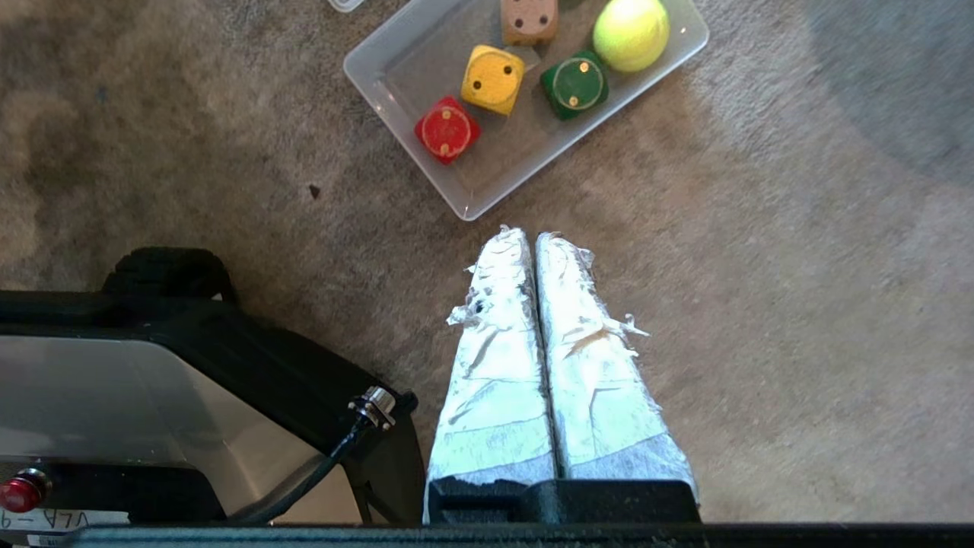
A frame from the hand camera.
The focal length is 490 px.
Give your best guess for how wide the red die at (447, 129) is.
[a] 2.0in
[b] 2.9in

[a]

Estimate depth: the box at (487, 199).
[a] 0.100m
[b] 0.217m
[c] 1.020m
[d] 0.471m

[d]

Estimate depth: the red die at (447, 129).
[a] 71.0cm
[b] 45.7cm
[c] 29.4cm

[b]

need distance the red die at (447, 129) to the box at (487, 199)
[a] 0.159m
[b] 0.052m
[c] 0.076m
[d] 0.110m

[c]

